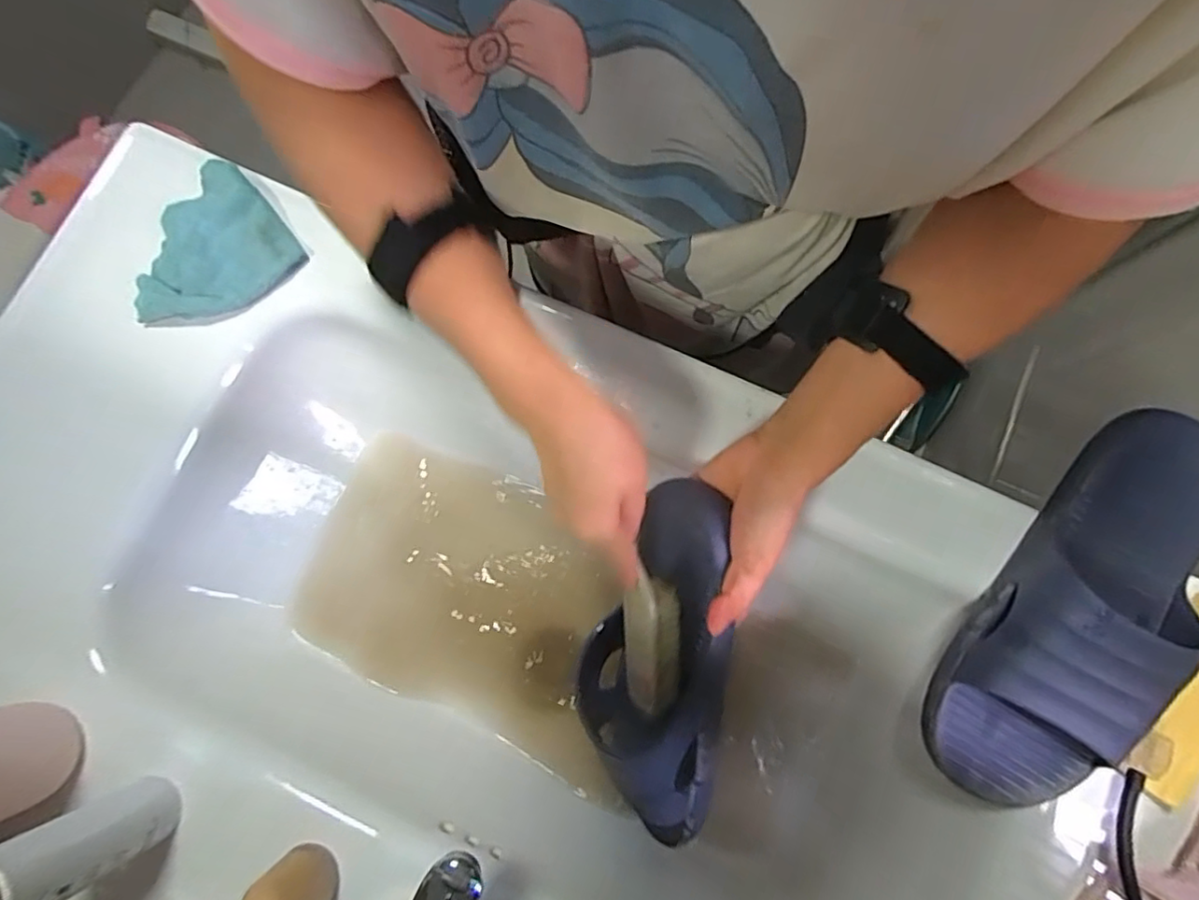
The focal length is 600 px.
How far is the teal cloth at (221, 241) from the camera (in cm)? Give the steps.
Edge pixels: (136, 318), (272, 202)
Real span across the line of sight: about 13.7 cm
Apparent span = sqrt((272 - 136)^2 + (318 - 202)^2) = 179 px
Distance = focal length * real span / apparent span = 600 * 13.7 / 179 = 45.9 cm
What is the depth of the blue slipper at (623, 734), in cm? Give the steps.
Edge pixels: (695, 477), (646, 830)
Real span across the line of sight: about 25.4 cm
Apparent span = sqrt((695 - 646)^2 + (830 - 477)^2) = 356 px
Distance = focal length * real span / apparent span = 600 * 25.4 / 356 = 42.8 cm
